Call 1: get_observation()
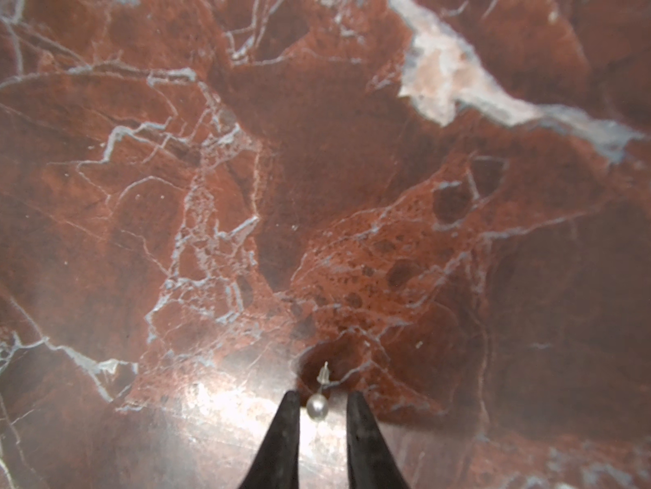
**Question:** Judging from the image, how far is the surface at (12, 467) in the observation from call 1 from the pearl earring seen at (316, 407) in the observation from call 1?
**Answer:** 157 millimeters

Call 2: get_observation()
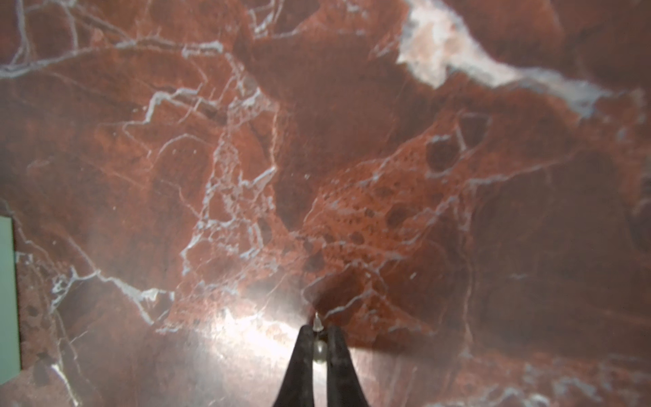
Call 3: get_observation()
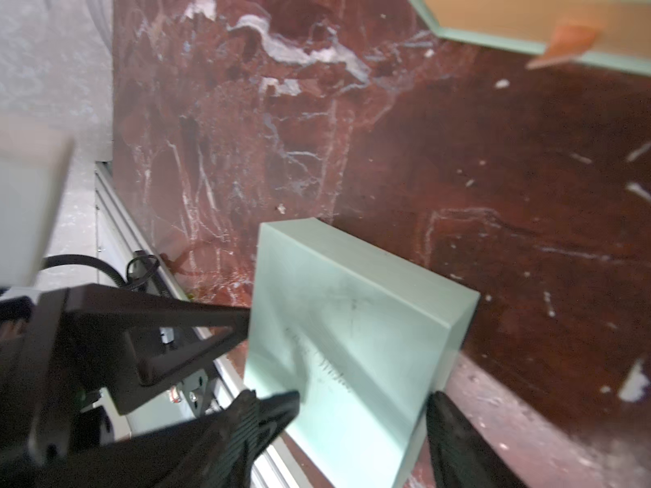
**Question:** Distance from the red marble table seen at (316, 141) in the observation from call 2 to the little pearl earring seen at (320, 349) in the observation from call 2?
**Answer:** 79 millimeters

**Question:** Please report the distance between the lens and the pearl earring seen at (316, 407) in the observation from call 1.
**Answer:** 97 millimeters

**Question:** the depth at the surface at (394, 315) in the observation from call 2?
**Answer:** 92 millimeters

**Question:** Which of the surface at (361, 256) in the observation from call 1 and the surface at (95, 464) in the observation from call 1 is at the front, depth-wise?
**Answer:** The surface at (361, 256) in the observation from call 1

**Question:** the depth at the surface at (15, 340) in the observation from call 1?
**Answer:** 119 millimeters

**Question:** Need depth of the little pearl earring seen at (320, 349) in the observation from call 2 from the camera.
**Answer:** 94 millimeters

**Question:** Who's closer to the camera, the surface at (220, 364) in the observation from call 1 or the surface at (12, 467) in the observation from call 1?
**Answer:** The surface at (220, 364) in the observation from call 1

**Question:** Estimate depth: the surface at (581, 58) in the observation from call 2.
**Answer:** 71 millimeters

